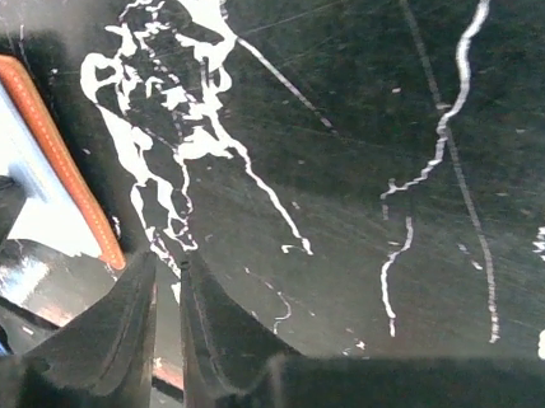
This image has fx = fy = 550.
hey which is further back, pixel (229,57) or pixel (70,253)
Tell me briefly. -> Pixel (70,253) is the farther one.
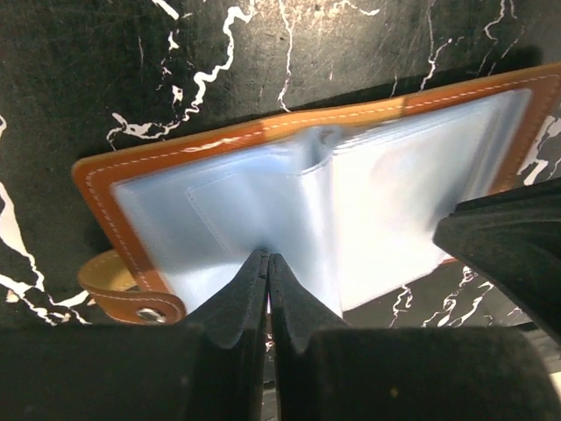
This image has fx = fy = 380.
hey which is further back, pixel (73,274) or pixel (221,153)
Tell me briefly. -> Pixel (73,274) is the farther one.
